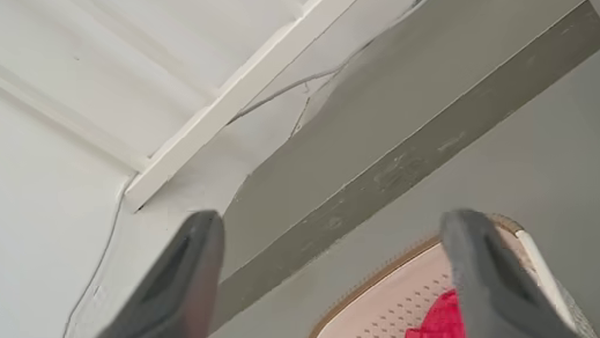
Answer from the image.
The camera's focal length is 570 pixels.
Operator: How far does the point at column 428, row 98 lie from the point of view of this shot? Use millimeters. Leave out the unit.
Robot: 801
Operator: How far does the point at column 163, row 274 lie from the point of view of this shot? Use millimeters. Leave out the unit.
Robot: 93
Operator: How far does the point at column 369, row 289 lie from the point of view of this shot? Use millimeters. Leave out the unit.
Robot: 577
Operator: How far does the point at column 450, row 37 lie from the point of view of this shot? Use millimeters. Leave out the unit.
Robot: 847
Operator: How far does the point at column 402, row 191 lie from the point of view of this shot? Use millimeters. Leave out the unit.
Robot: 837
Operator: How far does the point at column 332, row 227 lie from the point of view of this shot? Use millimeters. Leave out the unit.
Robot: 883
